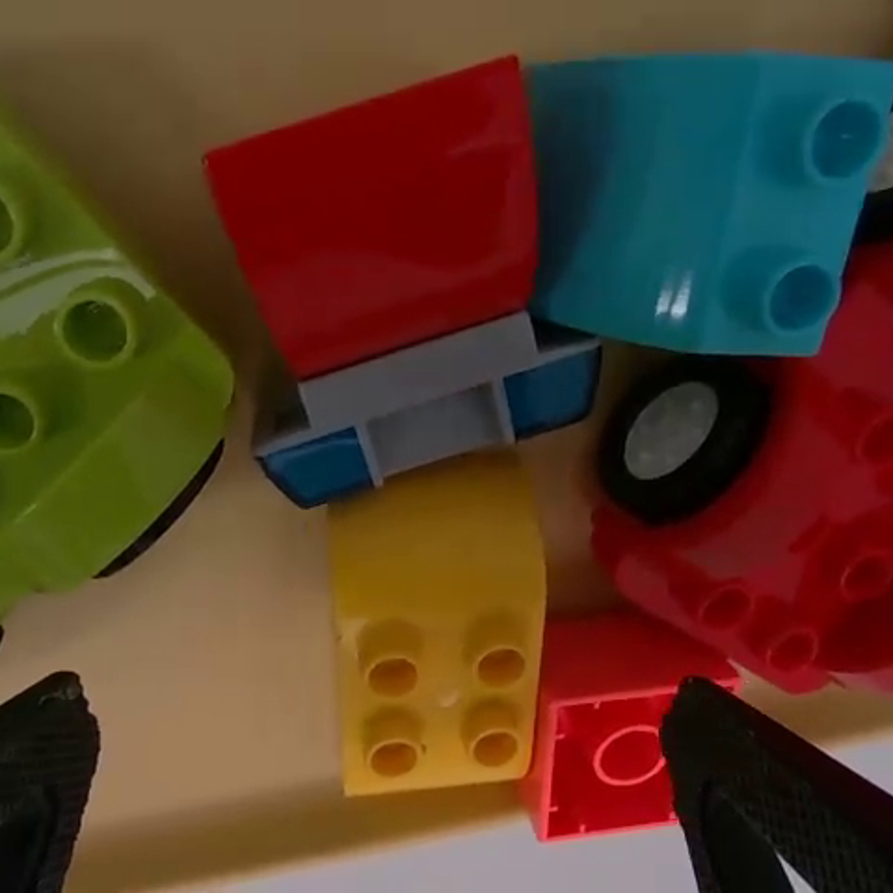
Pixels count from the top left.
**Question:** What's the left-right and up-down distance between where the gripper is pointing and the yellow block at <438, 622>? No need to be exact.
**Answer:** 1 centimetre to the right, 0 centimetres up

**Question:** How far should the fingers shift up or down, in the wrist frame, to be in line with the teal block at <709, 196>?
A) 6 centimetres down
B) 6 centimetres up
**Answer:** B

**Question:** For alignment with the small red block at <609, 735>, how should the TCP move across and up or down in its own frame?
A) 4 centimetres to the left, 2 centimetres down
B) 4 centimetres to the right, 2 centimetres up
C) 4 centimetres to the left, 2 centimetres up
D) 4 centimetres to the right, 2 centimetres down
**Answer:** D

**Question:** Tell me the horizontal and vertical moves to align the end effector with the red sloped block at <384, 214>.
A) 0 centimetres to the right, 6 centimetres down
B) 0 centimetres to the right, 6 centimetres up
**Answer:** B

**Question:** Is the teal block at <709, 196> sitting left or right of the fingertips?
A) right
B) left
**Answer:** A

